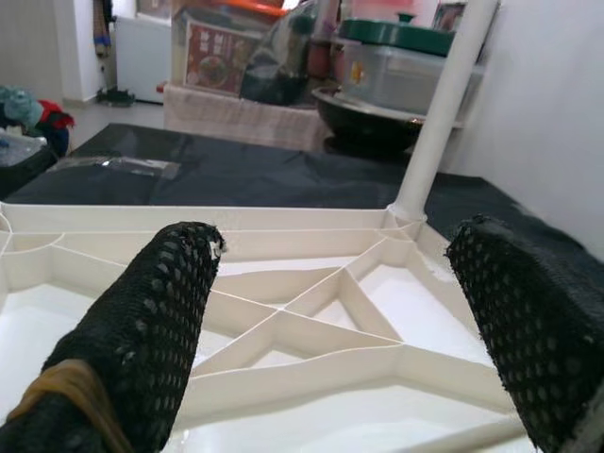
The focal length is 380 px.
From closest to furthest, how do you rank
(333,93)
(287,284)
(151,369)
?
(151,369), (287,284), (333,93)

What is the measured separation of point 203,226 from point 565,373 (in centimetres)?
7.9

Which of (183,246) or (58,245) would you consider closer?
(183,246)

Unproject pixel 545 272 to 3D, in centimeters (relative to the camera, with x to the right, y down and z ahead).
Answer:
(4.4, 0.9, 7.1)

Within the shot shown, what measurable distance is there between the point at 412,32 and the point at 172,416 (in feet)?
3.167

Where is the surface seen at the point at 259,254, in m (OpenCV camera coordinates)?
(-0.048, 0.033, 0.402)

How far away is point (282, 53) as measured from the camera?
118.0 centimetres

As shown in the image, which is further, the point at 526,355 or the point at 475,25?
the point at 475,25

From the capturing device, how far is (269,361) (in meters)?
0.276

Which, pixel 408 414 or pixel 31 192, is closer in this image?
pixel 408 414

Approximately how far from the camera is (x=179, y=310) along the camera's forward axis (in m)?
0.076

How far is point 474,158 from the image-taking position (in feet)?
3.089

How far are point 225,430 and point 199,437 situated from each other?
0.050 feet

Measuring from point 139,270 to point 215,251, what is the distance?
1.17 inches

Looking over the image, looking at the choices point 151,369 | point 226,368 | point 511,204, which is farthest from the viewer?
point 511,204

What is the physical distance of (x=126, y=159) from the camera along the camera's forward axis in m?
0.594

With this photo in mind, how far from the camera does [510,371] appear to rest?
3.08 inches

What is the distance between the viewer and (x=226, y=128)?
121.3 cm

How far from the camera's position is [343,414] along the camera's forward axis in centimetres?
25.9

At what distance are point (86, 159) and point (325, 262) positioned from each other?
397 millimetres

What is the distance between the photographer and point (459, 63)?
1.425 feet

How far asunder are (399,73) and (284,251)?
65.9 centimetres

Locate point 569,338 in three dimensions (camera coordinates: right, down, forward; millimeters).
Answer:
(43, 19, 62)
